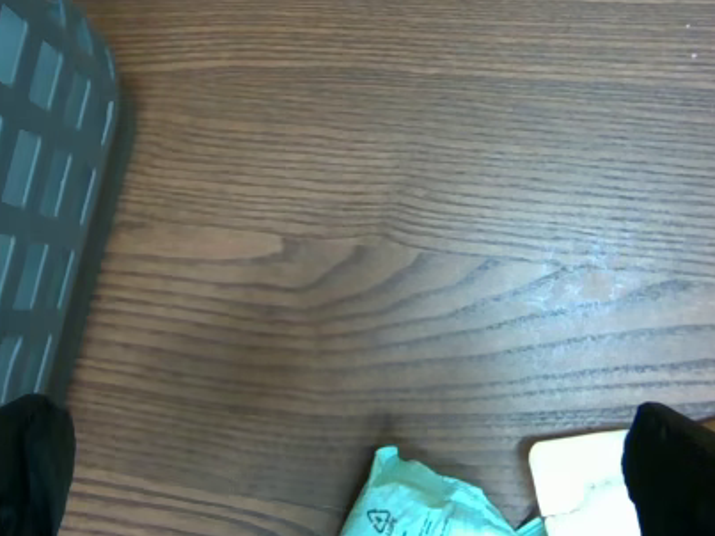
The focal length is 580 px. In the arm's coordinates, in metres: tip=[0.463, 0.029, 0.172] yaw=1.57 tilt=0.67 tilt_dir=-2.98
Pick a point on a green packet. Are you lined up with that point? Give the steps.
Green packet: pixel (419, 506)
Where the gripper would land if lowered straight down: (386, 373)
Gap right in the image ≈ 0.014 m
Gap up in the image ≈ -0.051 m
Image right, in the arm's axes = (cos(yaw), sin(yaw)) = (cos(1.57), sin(1.57)) = (0.001, 1.000)
Image up, in the arm's axes = (-sin(yaw), cos(yaw)) = (-1.000, 0.001)
Move = gap right * image right + gap up * image up = 0.014 * (0.001, 1.000) + (-0.051) * (-1.000, 0.001) = (0.051, 0.014) m
New position = tip + move = (0.463, 0.029) + (0.051, 0.014) = (0.514, 0.043) m
Length of the move = sqrt(0.051^2 + 0.014^2) = 0.053 m
Lined up (within 0.02 m)? 0.053 >= 0.02, so no
